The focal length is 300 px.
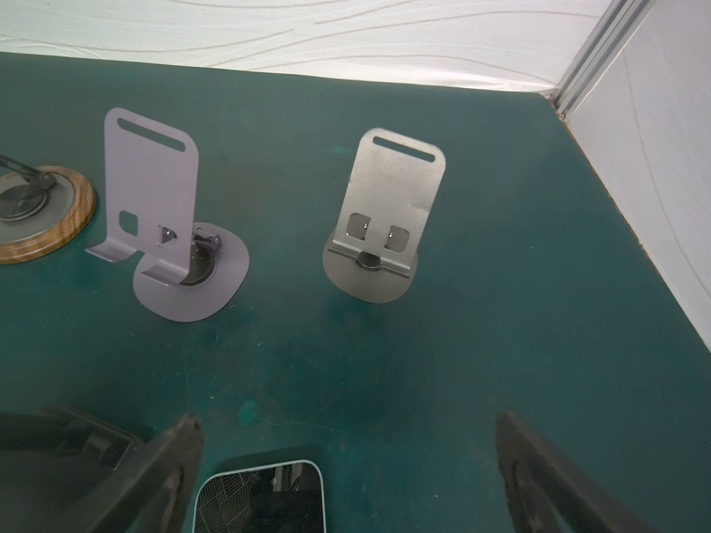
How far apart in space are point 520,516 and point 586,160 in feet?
1.403

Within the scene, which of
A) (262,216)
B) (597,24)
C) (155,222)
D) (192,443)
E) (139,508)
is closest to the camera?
(139,508)

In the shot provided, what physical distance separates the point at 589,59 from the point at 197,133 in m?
0.527

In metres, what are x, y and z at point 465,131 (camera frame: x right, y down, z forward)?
(0.138, -0.160, 0.379)

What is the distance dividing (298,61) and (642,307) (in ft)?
1.543

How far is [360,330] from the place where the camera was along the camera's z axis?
0.784ft

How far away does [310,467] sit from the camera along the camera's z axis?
19.0cm

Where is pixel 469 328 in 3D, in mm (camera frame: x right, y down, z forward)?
(94, 47, 252)

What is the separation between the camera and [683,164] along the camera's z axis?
1.102ft

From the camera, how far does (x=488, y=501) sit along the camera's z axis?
0.645ft

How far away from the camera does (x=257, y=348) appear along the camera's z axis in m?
0.222

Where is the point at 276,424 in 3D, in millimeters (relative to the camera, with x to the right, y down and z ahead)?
(-53, 98, 201)

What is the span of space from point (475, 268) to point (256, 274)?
196 millimetres

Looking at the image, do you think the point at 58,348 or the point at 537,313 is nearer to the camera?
the point at 58,348

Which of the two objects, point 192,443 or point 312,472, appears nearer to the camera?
point 192,443

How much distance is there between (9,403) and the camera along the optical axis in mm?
186

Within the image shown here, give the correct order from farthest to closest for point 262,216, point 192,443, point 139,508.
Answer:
point 262,216 > point 192,443 > point 139,508

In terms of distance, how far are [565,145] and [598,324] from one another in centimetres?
23.4

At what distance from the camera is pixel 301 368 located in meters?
0.220

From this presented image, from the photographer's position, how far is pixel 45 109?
31.1 cm

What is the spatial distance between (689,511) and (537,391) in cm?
10.8

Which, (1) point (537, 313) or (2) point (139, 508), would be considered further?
(1) point (537, 313)

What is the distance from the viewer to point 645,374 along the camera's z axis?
0.253 metres
